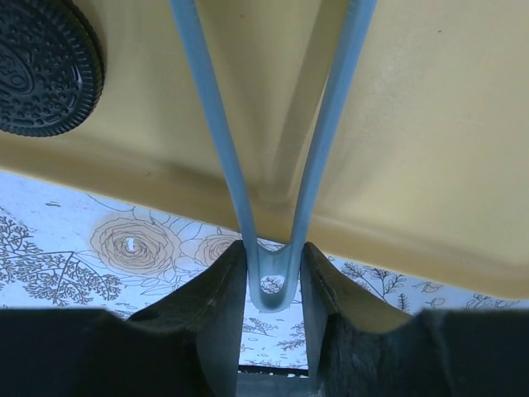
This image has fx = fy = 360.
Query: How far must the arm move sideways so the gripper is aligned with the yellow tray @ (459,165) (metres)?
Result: right: 0.074 metres
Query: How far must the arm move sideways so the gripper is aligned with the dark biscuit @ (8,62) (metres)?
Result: left: 0.070 metres
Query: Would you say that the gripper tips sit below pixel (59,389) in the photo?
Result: no
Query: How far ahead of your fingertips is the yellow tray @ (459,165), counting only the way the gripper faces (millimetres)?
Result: 21 millimetres
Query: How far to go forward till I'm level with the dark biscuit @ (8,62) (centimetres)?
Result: 0.6 centimetres
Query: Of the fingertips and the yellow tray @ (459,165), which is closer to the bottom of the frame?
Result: the fingertips
